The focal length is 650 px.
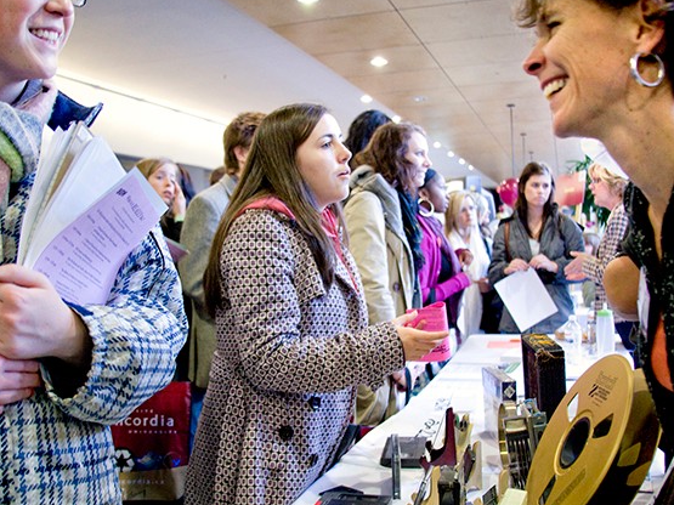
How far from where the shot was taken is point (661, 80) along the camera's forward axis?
0.78 metres

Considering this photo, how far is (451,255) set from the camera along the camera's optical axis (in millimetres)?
3546

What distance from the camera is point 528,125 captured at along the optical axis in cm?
1114

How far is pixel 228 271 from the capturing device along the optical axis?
5.07 feet

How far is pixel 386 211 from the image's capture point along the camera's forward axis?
279cm

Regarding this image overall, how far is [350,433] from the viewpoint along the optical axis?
165 cm

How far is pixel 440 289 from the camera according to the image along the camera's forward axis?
3426mm

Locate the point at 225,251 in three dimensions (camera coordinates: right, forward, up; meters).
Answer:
(-0.27, 1.58, 0.00)

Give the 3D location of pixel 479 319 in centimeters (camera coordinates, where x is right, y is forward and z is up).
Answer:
(98, 446, -47)

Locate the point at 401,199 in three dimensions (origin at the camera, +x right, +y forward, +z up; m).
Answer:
(0.30, 2.99, 0.24)

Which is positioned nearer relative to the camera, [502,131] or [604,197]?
[604,197]

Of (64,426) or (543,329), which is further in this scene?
(543,329)

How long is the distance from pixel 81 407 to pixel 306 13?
15.1 ft

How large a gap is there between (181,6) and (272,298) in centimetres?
411

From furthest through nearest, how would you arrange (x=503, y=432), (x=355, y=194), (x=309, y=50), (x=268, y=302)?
(x=309, y=50) > (x=355, y=194) > (x=268, y=302) > (x=503, y=432)

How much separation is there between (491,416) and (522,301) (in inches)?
71.6

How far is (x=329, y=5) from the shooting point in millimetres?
4874

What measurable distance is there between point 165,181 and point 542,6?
10.1 ft

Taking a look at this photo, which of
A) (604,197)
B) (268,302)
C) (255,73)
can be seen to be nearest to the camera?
(268,302)

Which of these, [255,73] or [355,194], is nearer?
[355,194]

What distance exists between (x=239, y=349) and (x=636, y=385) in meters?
0.89

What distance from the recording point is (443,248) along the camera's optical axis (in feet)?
11.4

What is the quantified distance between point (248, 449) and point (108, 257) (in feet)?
2.22
